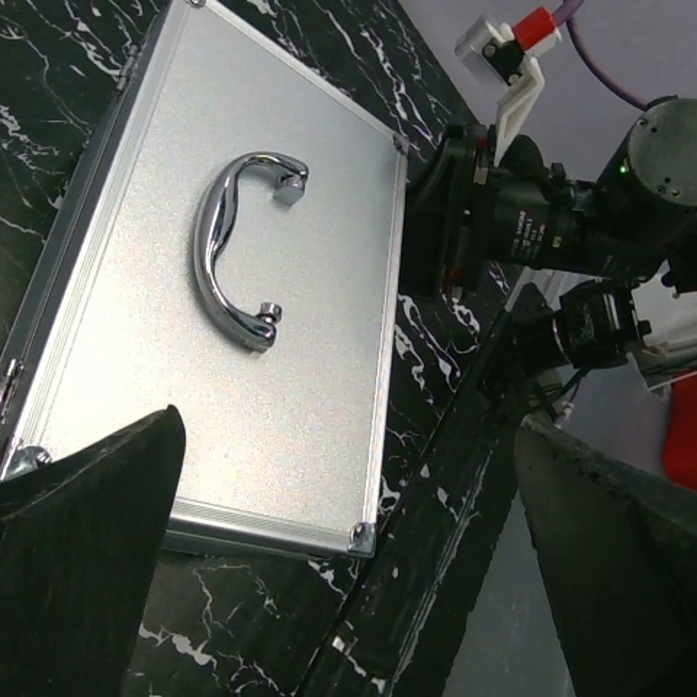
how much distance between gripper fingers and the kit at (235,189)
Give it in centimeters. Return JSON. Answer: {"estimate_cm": 14.7}
